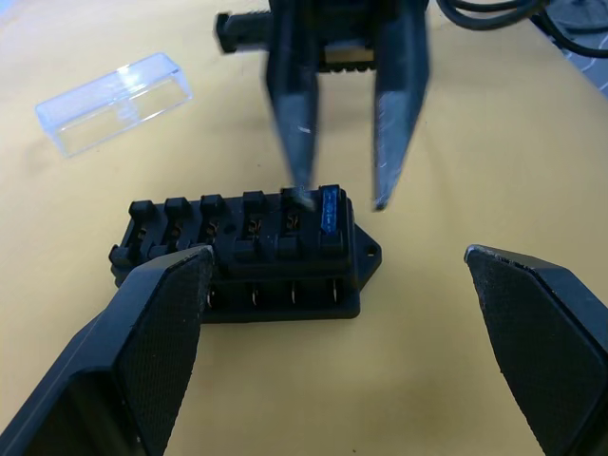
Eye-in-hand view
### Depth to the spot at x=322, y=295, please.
Roughly 0.136 m

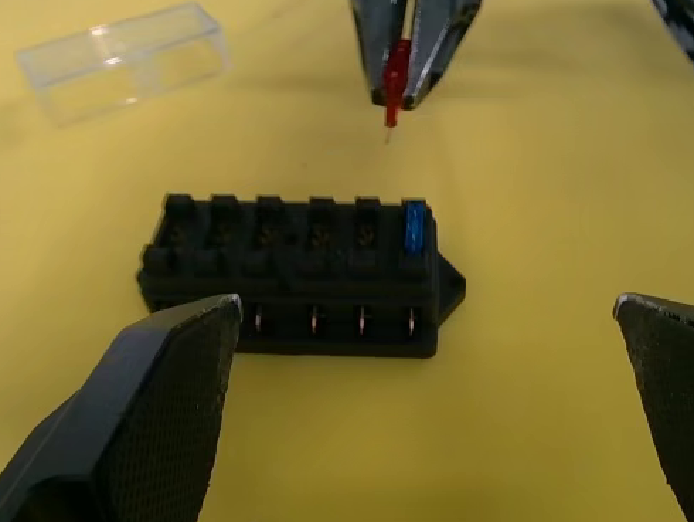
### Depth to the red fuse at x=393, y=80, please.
Roughly 0.164 m

